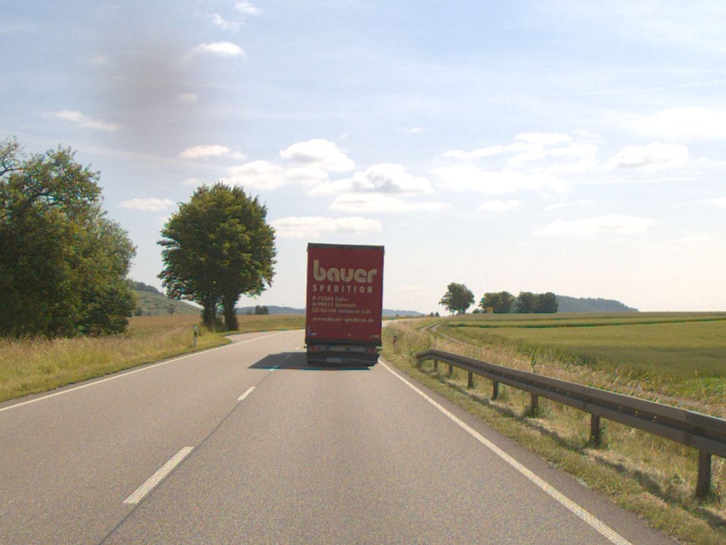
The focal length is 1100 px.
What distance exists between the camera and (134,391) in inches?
902

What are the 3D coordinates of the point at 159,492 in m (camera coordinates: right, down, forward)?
(-1.81, 1.86, 9.69)

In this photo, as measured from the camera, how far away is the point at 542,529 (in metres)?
8.26

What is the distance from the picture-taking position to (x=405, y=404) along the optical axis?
2061cm

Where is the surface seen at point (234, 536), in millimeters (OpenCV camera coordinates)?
(-921, 1808, 7847)

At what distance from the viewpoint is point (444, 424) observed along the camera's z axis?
16.8 metres

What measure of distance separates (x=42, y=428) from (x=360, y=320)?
2095cm

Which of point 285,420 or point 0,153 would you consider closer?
point 285,420

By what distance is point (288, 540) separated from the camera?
763 centimetres

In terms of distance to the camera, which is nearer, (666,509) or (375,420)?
(666,509)

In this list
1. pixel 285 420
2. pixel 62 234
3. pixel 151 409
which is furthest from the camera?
pixel 62 234

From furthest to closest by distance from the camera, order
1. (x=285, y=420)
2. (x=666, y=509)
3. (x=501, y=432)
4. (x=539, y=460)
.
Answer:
(x=285, y=420)
(x=501, y=432)
(x=539, y=460)
(x=666, y=509)

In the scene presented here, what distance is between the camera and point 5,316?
44366mm

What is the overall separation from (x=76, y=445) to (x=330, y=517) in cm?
568

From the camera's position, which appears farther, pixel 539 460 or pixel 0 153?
pixel 0 153

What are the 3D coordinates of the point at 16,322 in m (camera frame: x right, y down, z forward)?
(-14.04, 1.94, 44.35)

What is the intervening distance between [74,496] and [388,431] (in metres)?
6.65

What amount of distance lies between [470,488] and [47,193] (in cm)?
3909

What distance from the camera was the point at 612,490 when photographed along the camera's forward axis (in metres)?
10.2

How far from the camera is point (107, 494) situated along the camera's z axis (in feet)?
31.5

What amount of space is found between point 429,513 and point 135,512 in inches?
92.7

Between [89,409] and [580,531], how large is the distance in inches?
475

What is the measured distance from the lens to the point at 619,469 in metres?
11.1
